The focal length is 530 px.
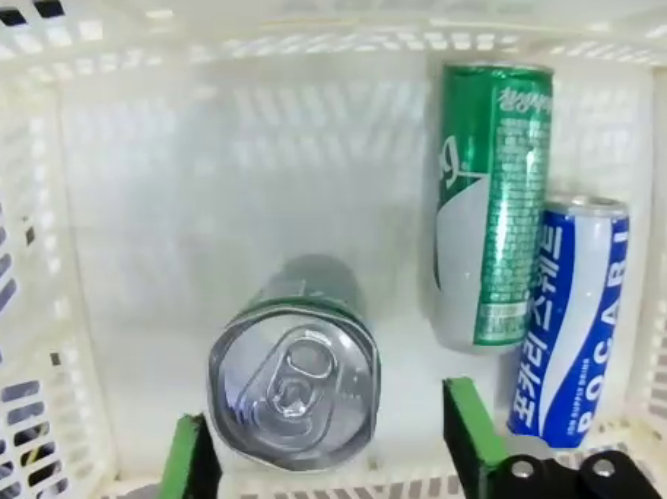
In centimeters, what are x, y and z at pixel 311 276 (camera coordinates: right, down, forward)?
(-1.1, 1.4, 27.3)

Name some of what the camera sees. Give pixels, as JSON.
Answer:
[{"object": "upright green can", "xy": [295, 372]}]

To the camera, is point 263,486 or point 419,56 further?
point 263,486

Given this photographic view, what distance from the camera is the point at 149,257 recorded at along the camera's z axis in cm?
26.3

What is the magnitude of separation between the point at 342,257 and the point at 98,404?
0.165 m

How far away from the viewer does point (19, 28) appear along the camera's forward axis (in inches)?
4.54

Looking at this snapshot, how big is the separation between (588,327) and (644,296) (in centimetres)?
8.8

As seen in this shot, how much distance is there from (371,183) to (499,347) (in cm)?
10.3

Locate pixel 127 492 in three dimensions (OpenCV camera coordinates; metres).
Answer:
(-0.123, 0.144, 0.275)

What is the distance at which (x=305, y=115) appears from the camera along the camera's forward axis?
252mm

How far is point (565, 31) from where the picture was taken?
0.172 meters

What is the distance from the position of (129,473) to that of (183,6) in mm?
276

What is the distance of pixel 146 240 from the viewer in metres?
0.261

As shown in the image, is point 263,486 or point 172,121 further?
point 263,486

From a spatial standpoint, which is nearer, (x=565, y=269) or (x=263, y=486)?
(x=565, y=269)

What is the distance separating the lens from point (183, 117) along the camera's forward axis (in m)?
0.247

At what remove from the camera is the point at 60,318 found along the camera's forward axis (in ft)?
0.831

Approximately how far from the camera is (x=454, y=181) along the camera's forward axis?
234 millimetres
